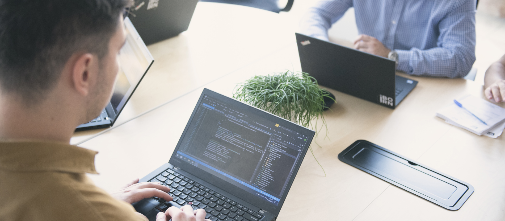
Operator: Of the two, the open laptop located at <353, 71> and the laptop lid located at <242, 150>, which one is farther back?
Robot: the open laptop
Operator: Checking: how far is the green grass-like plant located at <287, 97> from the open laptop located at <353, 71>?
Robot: approximately 0.33 metres
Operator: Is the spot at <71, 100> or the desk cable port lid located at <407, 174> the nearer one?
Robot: the spot at <71, 100>
